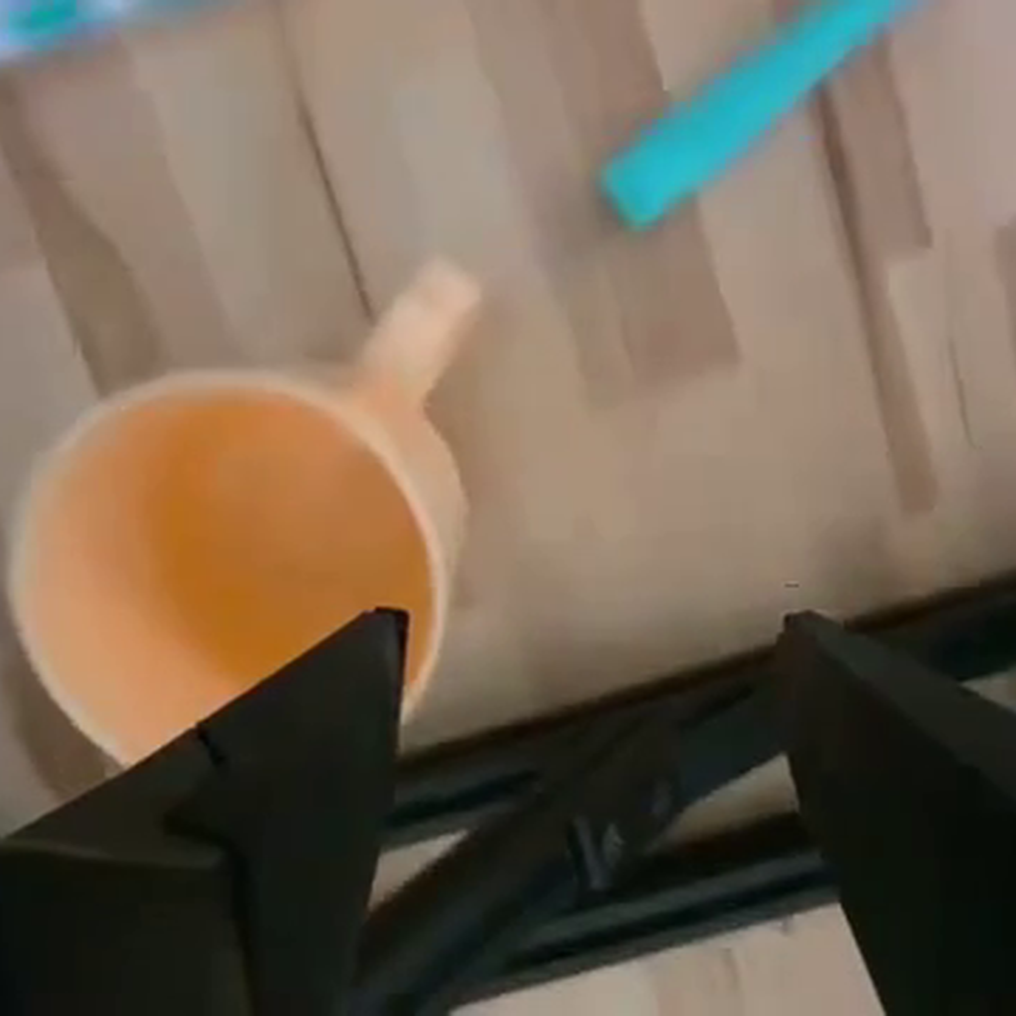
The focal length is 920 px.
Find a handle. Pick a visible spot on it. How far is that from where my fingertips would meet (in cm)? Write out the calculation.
Where the fingertips would meet: at (612, 665), depth ≈ 10.9 cm
Handle: at (424, 325), depth ≈ 25.5 cm
Ahead = object depth − fingertip depth = 25.5 − 10.9 = 14.6 cm
Right of the fingertips ≈ -3.8 cm
Down from the fingertips ≈ -6.9 cm
Straight-line distance = √(ahead² + right² + down²) = √(14.6² + (-3.8)² + (-6.9)²) = 16.6 cm
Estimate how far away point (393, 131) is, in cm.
24.6
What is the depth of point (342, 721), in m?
0.079
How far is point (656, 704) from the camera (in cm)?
25.9
